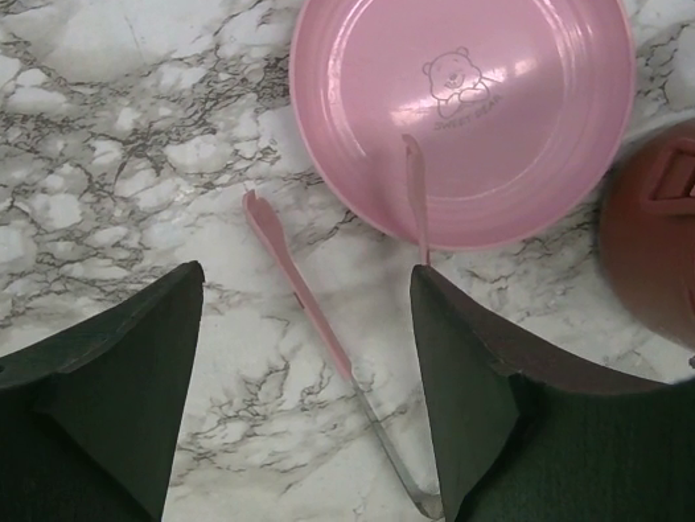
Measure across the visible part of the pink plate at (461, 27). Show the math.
Physical span ≈ 19.8 cm
Edge pixels: (300, 127), (626, 19)
Span in the image = √((626 − 300)² + (127 − 19)²) = 343 px
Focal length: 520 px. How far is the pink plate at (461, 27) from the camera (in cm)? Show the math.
Depth = focal length × physical span ÷ span in the image = 520 × 19.8 ÷ 343 = 30.0 cm
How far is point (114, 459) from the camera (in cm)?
8.7
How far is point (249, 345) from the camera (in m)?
0.33
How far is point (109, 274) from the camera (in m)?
0.32
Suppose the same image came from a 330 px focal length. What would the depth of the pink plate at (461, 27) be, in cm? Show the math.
Depth = focal length × physical span ÷ span in the image = 330 × 19.8 ÷ 343 = 19.0 cm
